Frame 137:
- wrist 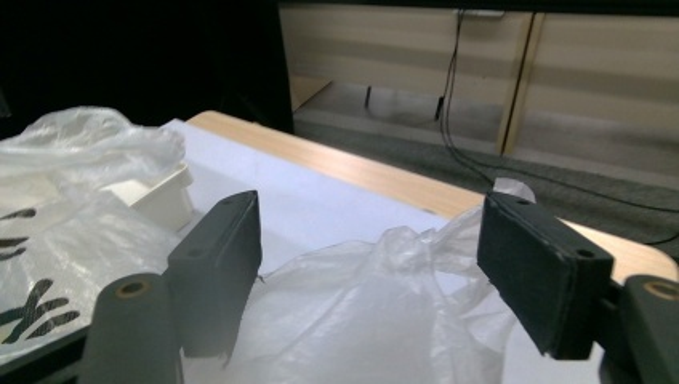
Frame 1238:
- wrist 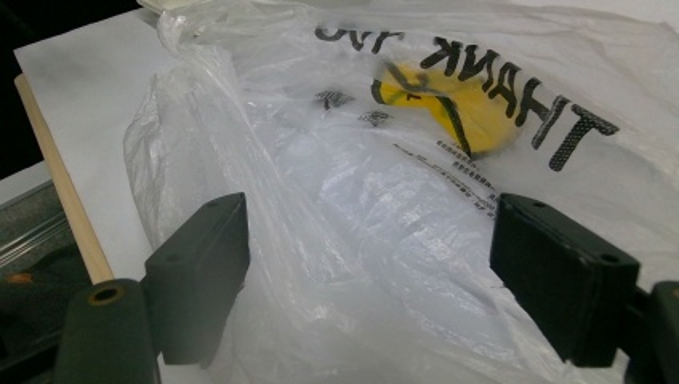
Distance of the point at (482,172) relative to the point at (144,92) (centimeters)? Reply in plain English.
approx 29.6 centimetres
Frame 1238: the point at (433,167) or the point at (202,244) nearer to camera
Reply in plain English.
It looks like the point at (202,244) is nearer.
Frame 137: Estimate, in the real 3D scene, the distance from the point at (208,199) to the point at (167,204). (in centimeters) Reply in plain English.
About 8.1 centimetres.
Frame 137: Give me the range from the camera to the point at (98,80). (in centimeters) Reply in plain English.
It's roughly 130.0 centimetres from the lens.
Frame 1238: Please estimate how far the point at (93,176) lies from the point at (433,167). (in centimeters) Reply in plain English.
~23.1 centimetres
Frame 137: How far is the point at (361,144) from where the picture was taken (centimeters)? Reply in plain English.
172.7 centimetres, roughly.
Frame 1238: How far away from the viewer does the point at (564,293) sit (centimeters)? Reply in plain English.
The point at (564,293) sits about 7.1 centimetres away.
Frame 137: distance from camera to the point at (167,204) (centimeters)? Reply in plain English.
I'd say 41.6 centimetres.
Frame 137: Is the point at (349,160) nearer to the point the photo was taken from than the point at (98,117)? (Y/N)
N
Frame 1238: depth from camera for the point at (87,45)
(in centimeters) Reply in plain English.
It's 40.1 centimetres away.
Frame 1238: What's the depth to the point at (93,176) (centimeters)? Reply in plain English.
Around 24.4 centimetres.
